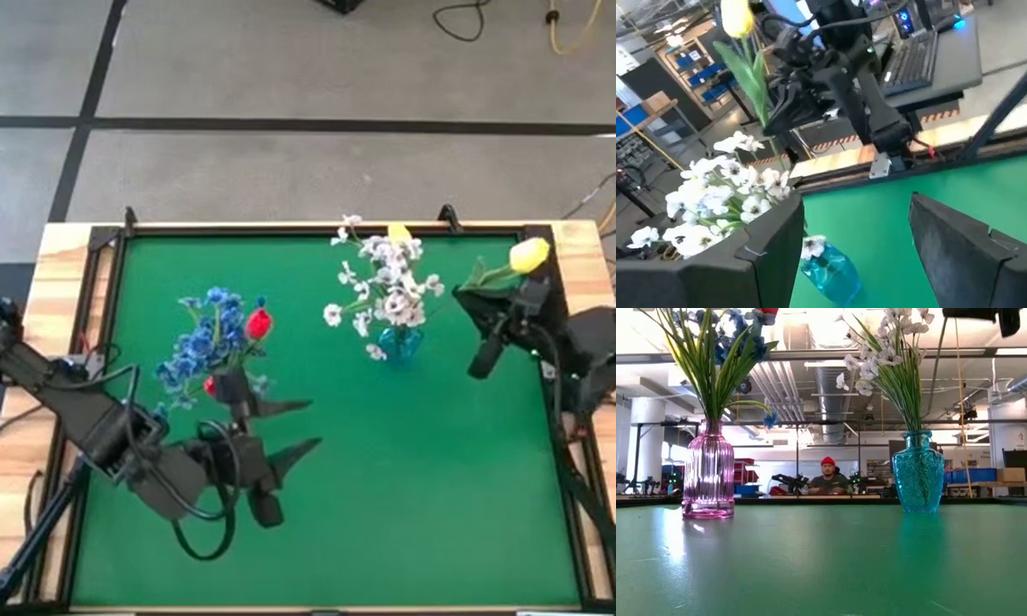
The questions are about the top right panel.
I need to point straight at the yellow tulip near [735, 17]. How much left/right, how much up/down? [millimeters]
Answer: 129 mm to the left, then 100 mm up
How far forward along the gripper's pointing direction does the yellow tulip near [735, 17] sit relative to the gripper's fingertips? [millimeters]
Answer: 272 mm
